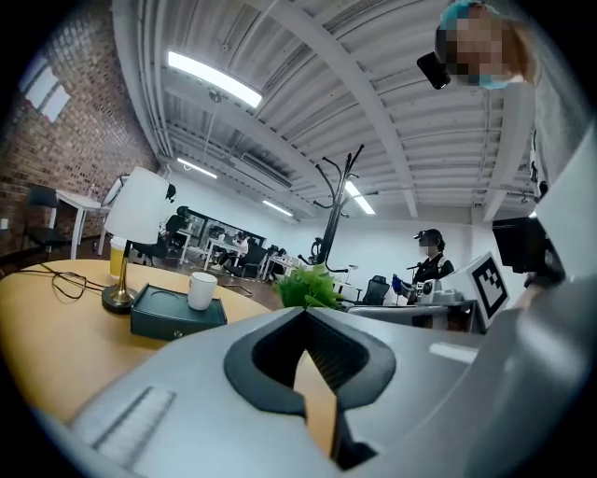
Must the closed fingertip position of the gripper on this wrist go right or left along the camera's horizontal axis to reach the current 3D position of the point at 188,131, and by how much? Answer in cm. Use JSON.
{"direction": "left", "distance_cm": 272.3}

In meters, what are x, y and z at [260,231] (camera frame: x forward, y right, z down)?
(5.335, -1.582, -0.268)

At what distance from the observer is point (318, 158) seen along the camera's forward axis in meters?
2.644

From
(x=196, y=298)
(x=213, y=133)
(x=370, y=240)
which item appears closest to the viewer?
(x=196, y=298)

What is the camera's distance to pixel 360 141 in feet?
6.257

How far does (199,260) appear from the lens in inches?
141.80

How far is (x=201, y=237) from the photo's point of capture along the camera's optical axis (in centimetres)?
470.3

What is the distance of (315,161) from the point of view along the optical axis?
9.035ft

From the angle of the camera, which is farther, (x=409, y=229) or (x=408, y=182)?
(x=409, y=229)

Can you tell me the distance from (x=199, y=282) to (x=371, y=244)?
382.6 centimetres

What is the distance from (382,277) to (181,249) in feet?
18.077

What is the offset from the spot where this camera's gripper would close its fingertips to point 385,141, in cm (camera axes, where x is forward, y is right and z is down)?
(133.6, 106.9, -129.3)

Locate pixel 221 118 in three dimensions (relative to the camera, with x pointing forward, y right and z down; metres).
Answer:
(1.664, -1.274, -1.910)

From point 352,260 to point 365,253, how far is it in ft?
1.348

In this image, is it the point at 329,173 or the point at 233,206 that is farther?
the point at 233,206

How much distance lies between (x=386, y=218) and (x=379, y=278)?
1.566 meters

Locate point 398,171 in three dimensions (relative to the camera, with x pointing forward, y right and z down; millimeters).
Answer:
(1840, 1522, -1047)

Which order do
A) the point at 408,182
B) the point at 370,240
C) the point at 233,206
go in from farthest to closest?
the point at 233,206 > the point at 370,240 > the point at 408,182

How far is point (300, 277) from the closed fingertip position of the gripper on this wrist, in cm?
22.7

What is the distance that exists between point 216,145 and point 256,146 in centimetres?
109.7

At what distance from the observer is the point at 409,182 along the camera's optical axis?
211.6cm

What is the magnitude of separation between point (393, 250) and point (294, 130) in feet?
10.988

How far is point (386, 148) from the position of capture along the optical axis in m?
1.535

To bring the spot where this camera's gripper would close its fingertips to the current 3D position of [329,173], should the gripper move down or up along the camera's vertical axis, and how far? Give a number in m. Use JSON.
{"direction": "up", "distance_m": 1.536}

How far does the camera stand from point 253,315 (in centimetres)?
55.9

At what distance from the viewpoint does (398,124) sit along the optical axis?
1.346 meters
